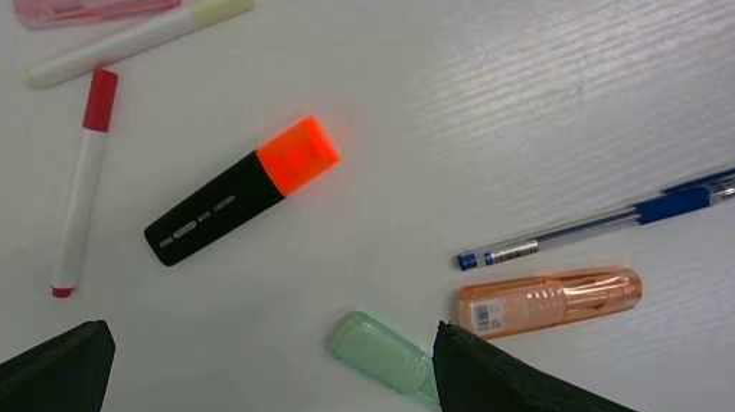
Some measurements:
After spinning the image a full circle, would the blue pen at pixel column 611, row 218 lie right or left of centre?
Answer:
right
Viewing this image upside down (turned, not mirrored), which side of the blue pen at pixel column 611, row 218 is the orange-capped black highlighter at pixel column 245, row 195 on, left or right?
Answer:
right
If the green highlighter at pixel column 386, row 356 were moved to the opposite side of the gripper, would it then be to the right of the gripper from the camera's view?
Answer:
no
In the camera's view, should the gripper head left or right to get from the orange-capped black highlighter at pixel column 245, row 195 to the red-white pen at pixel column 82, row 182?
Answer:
left
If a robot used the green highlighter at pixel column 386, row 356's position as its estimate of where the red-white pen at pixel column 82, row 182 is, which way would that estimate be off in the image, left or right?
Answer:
right
